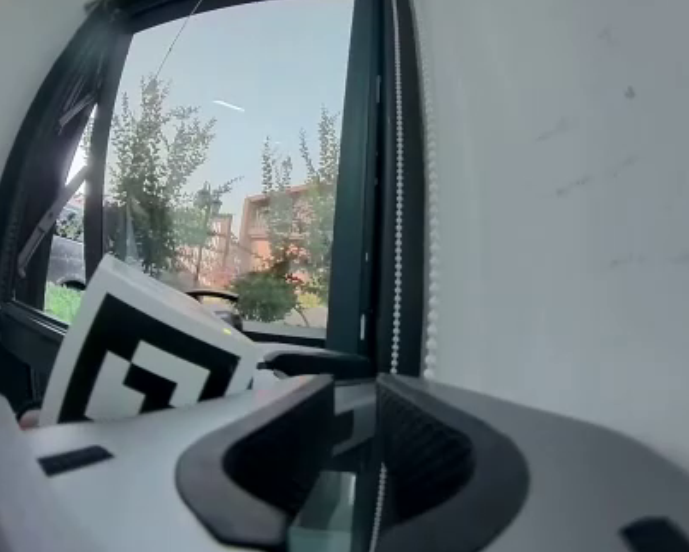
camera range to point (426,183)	20.6cm
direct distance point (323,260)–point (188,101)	46.9cm
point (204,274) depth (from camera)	49.9cm
